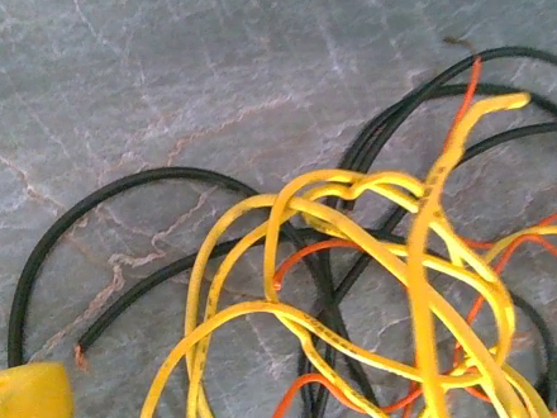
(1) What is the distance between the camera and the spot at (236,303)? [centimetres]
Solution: It's 14.5cm away.
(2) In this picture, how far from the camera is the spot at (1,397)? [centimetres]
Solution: I'd estimate 8.0cm.
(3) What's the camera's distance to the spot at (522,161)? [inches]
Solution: 6.6in, roughly.
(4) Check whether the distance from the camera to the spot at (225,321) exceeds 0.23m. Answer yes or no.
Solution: no
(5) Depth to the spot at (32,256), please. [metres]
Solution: About 0.132m from the camera.
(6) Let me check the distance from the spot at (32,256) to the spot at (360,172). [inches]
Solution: 3.7in or so.
